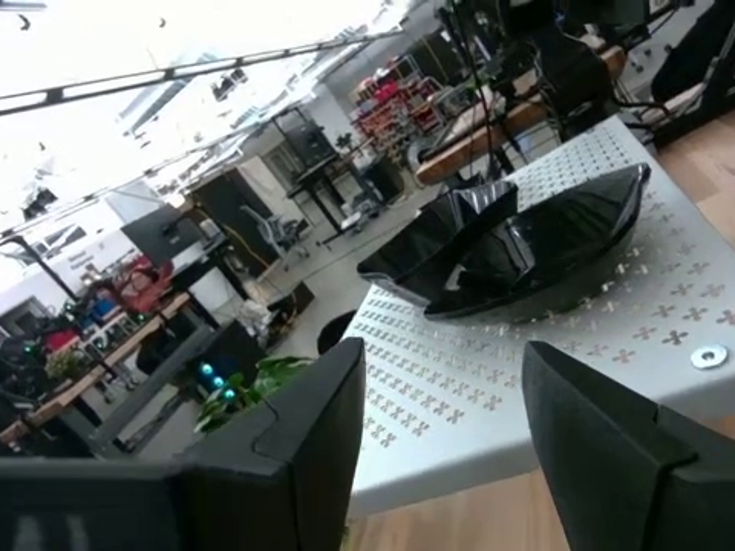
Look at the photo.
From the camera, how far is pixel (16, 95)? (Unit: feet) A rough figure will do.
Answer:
10 feet
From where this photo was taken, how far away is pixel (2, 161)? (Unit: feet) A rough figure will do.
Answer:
13 feet
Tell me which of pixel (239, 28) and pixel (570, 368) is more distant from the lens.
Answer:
pixel (239, 28)
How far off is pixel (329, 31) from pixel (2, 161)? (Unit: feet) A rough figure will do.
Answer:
9 feet
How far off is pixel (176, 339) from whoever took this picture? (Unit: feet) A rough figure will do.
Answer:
11 feet
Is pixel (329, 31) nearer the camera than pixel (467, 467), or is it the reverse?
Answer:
pixel (467, 467)
